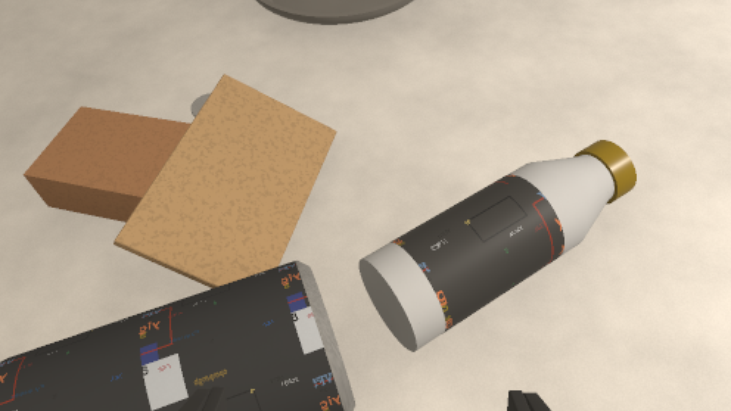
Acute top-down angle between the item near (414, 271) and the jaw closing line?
33 deg
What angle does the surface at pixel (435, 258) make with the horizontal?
11 deg
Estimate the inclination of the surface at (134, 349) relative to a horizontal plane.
7 deg
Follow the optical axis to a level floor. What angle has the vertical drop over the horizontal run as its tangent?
52 deg
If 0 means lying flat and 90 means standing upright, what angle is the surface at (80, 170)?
0 deg
